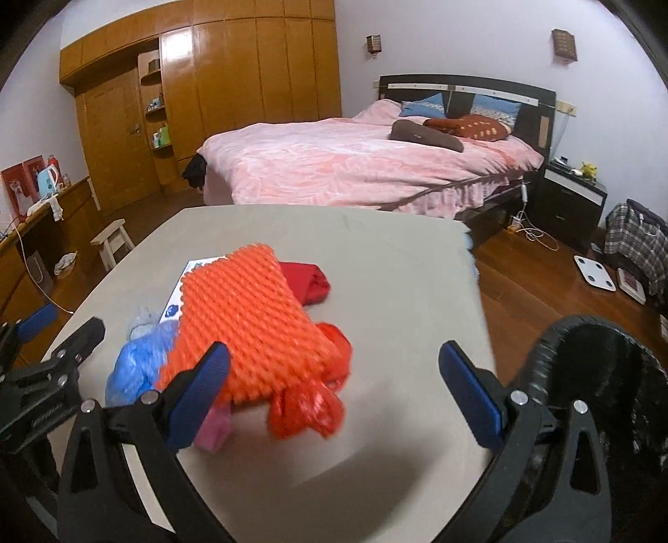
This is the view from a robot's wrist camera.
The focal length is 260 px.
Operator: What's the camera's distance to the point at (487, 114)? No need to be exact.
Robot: Looking through the camera, the point at (487, 114) is about 138 cm away.
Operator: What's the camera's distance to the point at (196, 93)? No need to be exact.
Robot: Looking through the camera, the point at (196, 93) is about 198 cm away.
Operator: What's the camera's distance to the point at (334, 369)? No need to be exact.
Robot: Looking through the camera, the point at (334, 369) is about 16 cm away.
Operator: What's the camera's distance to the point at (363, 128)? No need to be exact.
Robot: Looking through the camera, the point at (363, 128) is about 134 cm away.
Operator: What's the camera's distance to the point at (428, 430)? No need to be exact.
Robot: Looking through the camera, the point at (428, 430) is about 14 cm away.
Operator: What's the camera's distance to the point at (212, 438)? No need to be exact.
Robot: Looking through the camera, the point at (212, 438) is about 13 cm away.
